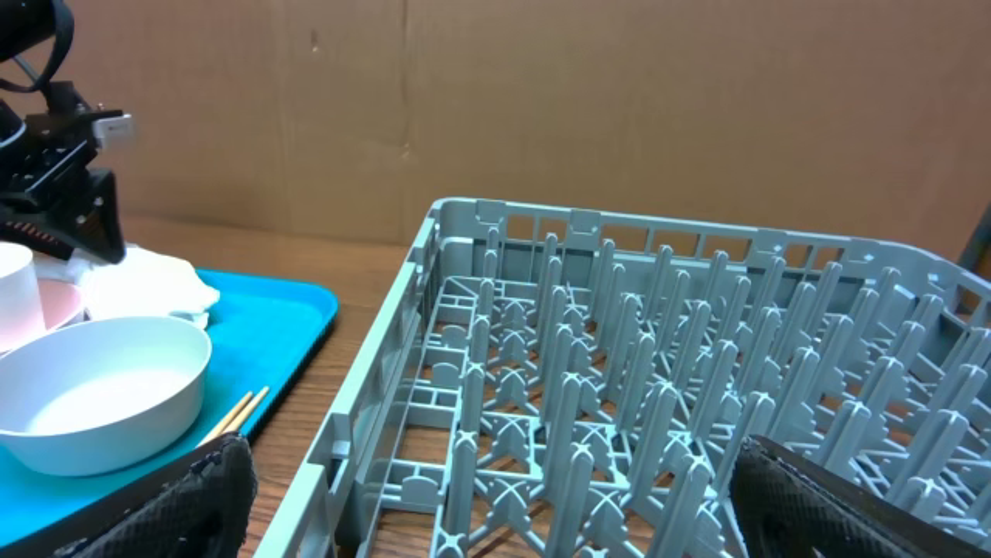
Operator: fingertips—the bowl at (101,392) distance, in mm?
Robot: 363 mm
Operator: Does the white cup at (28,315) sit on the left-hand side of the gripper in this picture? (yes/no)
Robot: Yes
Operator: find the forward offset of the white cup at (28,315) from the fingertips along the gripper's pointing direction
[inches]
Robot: 8.8 in
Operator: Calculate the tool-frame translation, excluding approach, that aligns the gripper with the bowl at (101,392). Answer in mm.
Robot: Left by 267 mm / down by 142 mm
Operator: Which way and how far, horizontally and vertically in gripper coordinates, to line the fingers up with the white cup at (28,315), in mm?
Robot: Left by 317 mm / down by 94 mm
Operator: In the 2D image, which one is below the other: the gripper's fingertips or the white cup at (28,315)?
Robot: The gripper's fingertips
